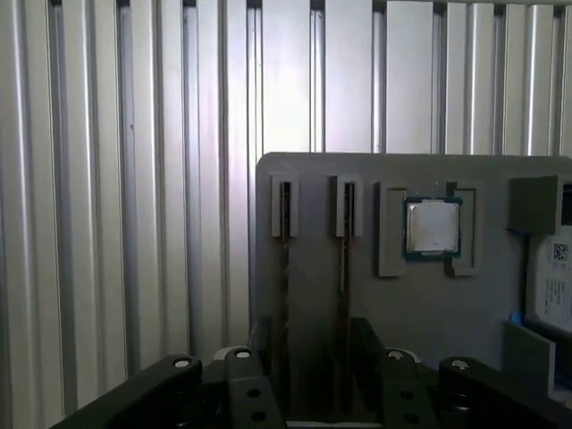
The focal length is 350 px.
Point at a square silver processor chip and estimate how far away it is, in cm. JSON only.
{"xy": [432, 234], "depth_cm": 20.9}
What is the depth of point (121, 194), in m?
0.218
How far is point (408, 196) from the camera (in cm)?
21.3
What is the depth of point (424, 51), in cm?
22.2
